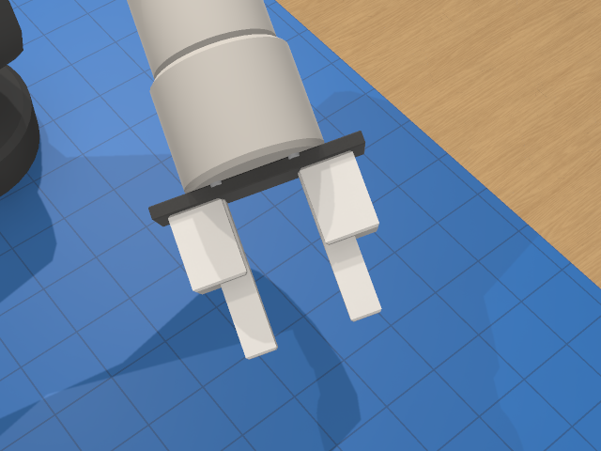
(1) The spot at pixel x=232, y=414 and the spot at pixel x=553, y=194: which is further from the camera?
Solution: spot at pixel x=553, y=194
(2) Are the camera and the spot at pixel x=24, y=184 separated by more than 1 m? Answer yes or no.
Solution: no
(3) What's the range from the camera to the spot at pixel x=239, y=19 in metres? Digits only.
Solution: 0.397
